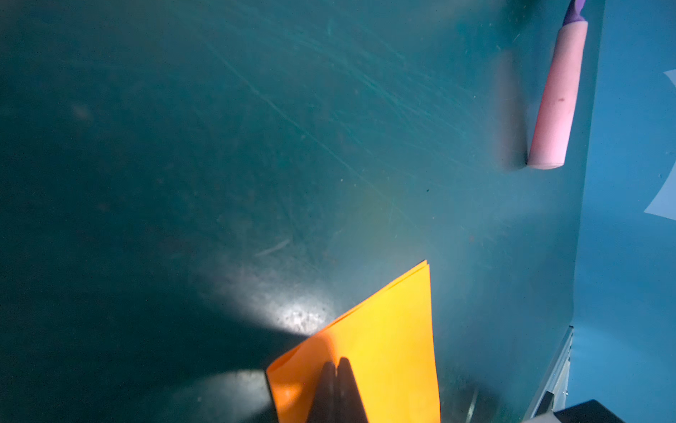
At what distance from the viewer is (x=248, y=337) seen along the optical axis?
2.90 inches

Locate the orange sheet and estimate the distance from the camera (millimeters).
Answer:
(386, 349), 116 millimeters

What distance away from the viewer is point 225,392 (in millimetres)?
70

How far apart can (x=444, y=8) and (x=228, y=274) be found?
6.05 inches

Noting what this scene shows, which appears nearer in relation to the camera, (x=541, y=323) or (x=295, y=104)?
(x=295, y=104)

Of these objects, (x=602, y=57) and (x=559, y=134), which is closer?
(x=559, y=134)

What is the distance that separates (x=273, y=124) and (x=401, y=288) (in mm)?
93

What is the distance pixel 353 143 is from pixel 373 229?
0.035 m

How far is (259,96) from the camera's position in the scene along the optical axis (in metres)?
0.072

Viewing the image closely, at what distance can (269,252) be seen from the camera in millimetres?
77

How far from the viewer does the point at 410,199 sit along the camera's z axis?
0.121 metres

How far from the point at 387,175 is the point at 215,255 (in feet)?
0.248

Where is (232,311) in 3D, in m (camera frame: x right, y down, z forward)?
(-0.032, 0.028, 0.071)

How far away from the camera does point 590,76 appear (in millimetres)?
383

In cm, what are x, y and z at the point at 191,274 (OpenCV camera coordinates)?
(-3.9, 1.6, 6.3)

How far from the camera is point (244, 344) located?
0.073m

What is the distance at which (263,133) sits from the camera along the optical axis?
0.074 metres

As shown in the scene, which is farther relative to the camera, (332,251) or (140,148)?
(332,251)
